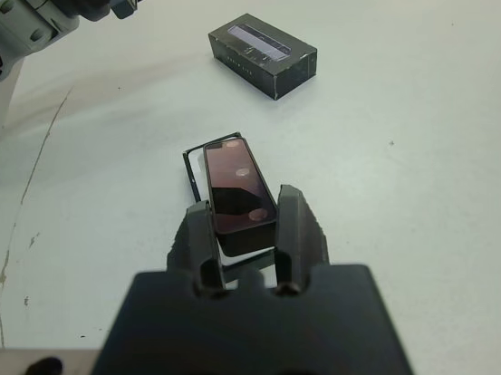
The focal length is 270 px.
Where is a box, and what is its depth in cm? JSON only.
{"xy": [273, 60], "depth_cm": 24.5}
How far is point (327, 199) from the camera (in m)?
0.20
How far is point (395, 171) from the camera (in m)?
0.20
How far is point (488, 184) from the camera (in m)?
0.19
